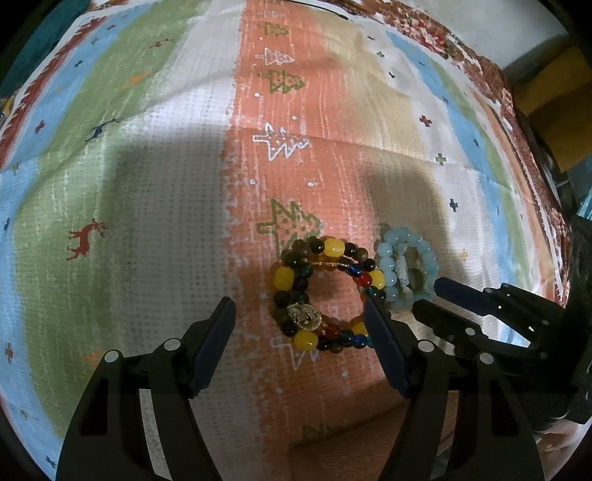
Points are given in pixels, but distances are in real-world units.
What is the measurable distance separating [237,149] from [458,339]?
0.19 metres

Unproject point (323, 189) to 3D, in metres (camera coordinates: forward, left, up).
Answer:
(0.159, -0.016, 0.039)

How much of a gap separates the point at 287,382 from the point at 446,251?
0.18 metres

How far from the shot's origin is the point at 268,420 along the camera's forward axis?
0.351ft

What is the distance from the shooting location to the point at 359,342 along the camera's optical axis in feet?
0.42

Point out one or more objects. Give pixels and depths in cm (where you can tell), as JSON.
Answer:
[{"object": "round brass medallion", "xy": [305, 315], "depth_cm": 12.7}, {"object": "multicoloured bead bracelet", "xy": [326, 296]}, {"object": "striped printed cloth", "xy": [148, 185], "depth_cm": 12.0}]

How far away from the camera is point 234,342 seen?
11.7cm

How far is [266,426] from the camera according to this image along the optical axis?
0.346 feet

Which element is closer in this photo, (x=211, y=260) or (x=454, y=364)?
(x=454, y=364)

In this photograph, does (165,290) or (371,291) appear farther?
(371,291)

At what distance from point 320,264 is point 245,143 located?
0.327 ft

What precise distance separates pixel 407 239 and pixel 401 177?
0.201ft

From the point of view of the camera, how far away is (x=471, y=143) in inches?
10.44

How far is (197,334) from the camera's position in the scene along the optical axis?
0.08 m

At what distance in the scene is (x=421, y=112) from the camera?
0.23m

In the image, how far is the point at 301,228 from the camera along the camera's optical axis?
0.482ft

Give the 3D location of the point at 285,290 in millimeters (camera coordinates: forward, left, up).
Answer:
(133, 9, -27)

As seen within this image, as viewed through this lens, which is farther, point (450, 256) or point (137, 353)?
point (450, 256)
